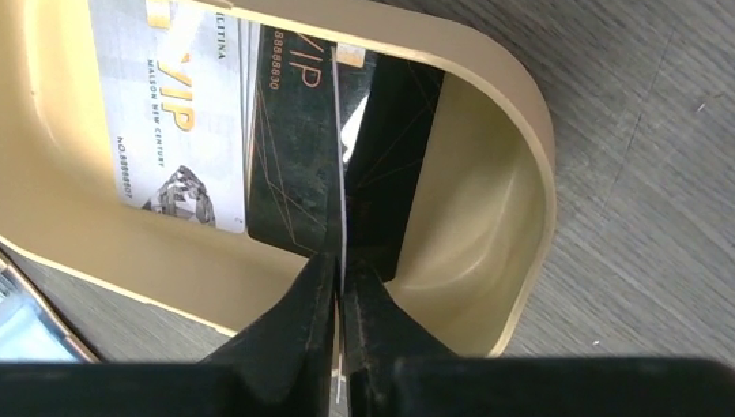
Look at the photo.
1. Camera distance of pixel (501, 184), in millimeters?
It's roughly 174 mm from the lens.
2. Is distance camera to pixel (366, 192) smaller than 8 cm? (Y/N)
N
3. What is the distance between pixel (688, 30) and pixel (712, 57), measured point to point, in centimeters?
approx 0.9 cm
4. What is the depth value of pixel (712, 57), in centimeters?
That's 14.7 cm.
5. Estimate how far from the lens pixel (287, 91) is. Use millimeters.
Approximately 172 mm.
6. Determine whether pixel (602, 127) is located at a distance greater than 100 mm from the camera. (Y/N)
Y
